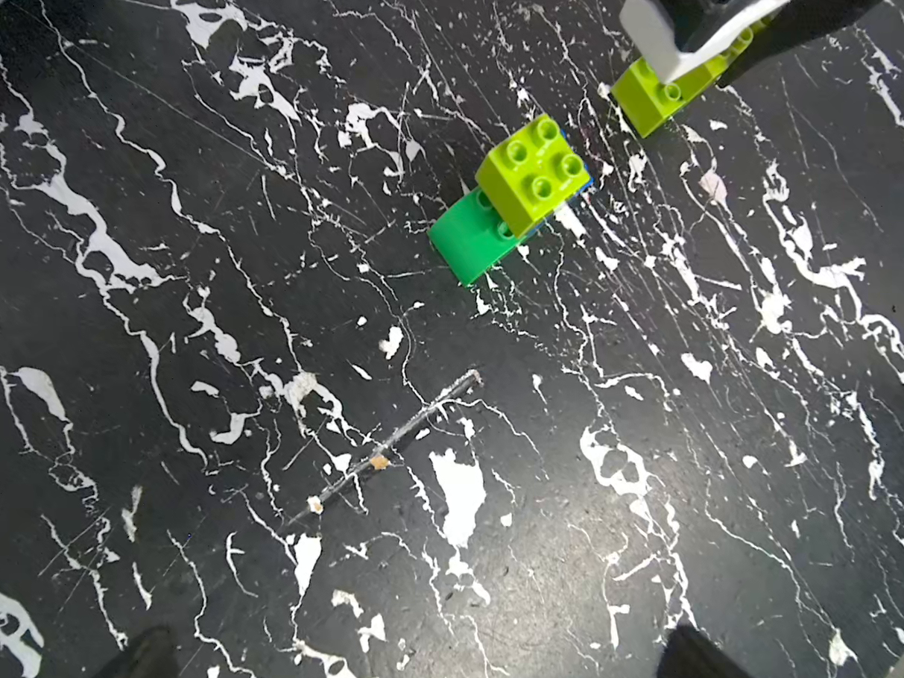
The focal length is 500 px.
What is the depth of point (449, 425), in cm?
23.8
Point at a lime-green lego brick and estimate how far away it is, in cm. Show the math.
Pixel: (530, 175)
Edges: (493, 203), (570, 147)
Span in the image = sqrt((570 - 493)^2 + (203 - 147)^2) = 95 px
Actual span: about 3.6 cm
Depth = focal length * actual span / span in the image = 500 * 3.6 / 95 = 18.9 cm
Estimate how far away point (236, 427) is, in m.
0.22
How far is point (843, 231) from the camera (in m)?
0.29
